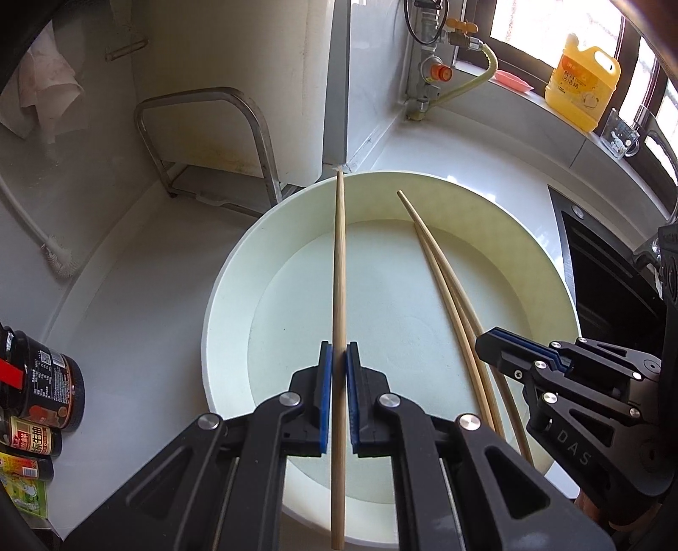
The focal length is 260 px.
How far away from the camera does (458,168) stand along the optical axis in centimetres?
36.0

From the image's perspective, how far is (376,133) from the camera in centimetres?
33.0

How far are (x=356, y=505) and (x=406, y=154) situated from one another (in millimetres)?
444

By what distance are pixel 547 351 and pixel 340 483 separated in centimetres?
13.2

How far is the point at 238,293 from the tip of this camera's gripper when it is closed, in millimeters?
95

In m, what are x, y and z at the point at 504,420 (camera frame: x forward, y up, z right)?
(0.163, -0.114, 0.139)

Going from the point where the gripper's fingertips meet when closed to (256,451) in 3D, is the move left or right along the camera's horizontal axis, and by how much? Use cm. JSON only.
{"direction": "left", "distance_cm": 2.1}

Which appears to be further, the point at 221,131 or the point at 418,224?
the point at 418,224

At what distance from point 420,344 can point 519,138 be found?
49.6cm

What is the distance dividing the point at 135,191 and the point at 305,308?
303mm

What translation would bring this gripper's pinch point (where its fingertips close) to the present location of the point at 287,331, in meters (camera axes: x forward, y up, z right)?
(0.075, -0.003, -0.041)

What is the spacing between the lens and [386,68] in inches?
10.48

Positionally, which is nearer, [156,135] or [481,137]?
[156,135]

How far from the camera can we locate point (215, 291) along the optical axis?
158 millimetres

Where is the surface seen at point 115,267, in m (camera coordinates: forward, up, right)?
(0.265, 0.024, -0.313)

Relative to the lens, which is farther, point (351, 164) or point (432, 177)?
point (351, 164)

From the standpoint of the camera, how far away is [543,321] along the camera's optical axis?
18.7 centimetres

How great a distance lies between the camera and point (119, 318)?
23.1cm

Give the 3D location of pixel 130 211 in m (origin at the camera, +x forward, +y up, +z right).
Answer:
(0.267, 0.103, -0.292)

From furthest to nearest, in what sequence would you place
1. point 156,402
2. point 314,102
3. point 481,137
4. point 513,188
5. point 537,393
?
point 481,137
point 513,188
point 156,402
point 314,102
point 537,393

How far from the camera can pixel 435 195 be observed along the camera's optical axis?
23.1 cm

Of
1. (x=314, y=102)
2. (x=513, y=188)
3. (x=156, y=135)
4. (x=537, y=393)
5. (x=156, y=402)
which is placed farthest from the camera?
(x=513, y=188)

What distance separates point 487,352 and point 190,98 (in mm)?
302

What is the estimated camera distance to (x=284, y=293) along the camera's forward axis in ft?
0.725

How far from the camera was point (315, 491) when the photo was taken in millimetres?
133

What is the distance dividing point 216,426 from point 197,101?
9.37 inches

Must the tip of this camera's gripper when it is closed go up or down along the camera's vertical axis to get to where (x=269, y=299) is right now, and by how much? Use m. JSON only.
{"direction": "up", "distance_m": 0.022}
